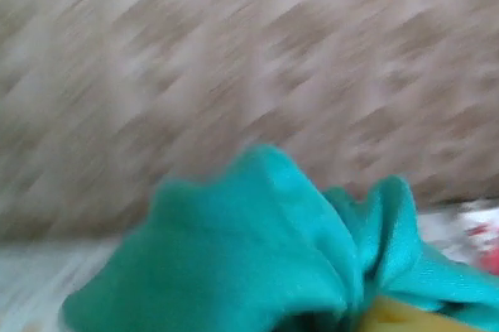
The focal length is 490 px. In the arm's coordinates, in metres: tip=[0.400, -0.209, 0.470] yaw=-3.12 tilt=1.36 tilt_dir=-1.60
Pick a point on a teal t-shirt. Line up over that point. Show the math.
Teal t-shirt: at (224, 261)
Where the gripper would land: (300, 314)
Gap right in the picture ~ -0.017 m
Gap up in the picture ~ -0.005 m (measured parallel to the ground, though from here the point appears above the landing spot)
Picture right, in the arm's axes = (cos(yaw), sin(yaw)) = (cos(-3.12), sin(-3.12)) = (-1.000, -0.022)
Picture up, in the arm's axes = (-sin(yaw), cos(yaw)) = (0.022, -1.000)
Move = gap right * picture right + gap up * picture up = -0.017 * (-1.000, -0.022) + (-0.005) * (0.022, -1.000) = (0.017, 0.005) m
New position = tip + move = (0.400, -0.209) + (0.017, 0.005) = (0.417, -0.204) m
Length of the move = sqrt(0.017**2 + 0.005**2) = 0.018 m
Lined up before moving (within 0.02 m)? 0.018 < 0.02, so yes
